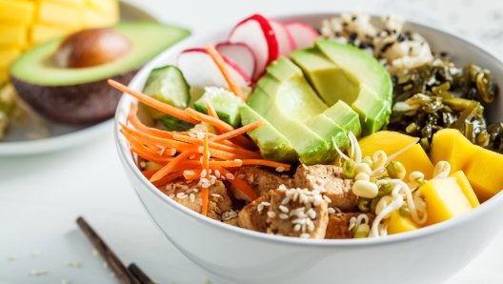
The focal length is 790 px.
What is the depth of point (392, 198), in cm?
31.8
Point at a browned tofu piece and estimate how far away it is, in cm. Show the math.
Position in the image: (328, 185)
Opposite edges: (297, 168), (357, 202)
Size in the image = √((357 - 297)² + (202 - 168)²) = 69 px
Actual size ≈ 2.8 cm
Depth = focal length · actual size / size in the image = 790 · 2.8 / 69 = 32.1 cm
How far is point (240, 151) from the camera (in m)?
0.350
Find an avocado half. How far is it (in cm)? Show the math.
Position in the image: (87, 81)
Opposite edges: (24, 98), (188, 35)
Size in the image = √((188 - 24)² + (98 - 35)²) = 176 px
Actual size ≈ 10.5 cm
Depth = focal length · actual size / size in the image = 790 · 10.5 / 176 = 47.1 cm
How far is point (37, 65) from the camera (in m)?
0.489
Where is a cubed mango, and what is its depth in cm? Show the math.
Position in the image: (395, 146)
Opposite edges: (362, 138), (433, 167)
Size in the image = √((433 - 362)² + (167 - 138)²) = 77 px
Actual size ≈ 3.4 cm
Depth = focal length · actual size / size in the image = 790 · 3.4 / 77 = 34.9 cm
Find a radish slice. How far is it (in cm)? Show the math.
Position in the image: (208, 70)
Opposite edges: (176, 61), (251, 81)
Size in the image = √((251 - 176)² + (81 - 61)²) = 78 px
Actual size ≈ 3.8 cm
Depth = focal length · actual size / size in the image = 790 · 3.8 / 78 = 38.5 cm
